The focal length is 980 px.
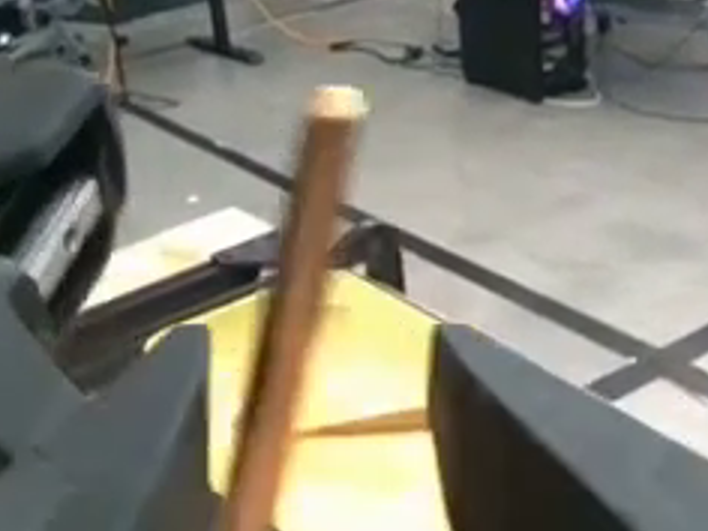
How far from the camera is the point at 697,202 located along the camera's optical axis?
270.5cm

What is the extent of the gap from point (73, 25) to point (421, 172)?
98.12 inches

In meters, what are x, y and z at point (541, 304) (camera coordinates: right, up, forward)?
(0.425, -0.086, 2.326)

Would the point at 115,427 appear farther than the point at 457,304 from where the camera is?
No

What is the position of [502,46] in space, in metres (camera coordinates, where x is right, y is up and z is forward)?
(0.542, 0.819, 3.663)

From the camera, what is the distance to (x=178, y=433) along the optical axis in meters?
0.078

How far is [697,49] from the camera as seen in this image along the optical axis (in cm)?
386.6

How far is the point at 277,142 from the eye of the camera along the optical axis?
354.6 centimetres

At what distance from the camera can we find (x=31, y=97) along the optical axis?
190 mm

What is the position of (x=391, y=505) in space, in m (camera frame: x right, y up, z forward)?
(0.016, -0.109, 0.457)

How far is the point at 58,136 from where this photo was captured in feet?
0.590

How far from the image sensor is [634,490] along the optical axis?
0.074 m

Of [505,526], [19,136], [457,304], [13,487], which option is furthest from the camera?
[457,304]

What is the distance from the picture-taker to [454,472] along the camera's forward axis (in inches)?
4.18

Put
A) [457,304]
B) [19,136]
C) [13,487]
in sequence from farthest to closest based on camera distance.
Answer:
1. [457,304]
2. [19,136]
3. [13,487]

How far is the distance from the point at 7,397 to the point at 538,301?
7.361 feet

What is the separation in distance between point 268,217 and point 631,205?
1035 millimetres

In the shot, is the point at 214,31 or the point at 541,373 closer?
the point at 541,373

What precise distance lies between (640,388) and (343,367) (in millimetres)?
1566

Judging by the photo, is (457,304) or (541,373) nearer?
(541,373)

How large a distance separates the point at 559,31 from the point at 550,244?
1.239 metres

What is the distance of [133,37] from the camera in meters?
5.001
